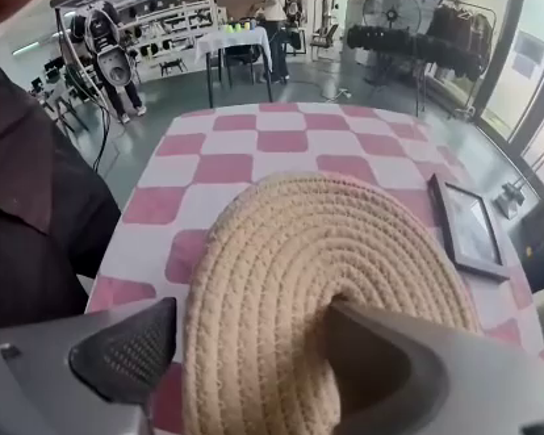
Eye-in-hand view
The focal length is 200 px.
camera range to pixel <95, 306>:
6 inches
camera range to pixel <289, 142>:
12 inches
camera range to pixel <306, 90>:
90 inches
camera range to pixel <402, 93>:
95 inches
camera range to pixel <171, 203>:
9 inches
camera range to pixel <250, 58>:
91 inches
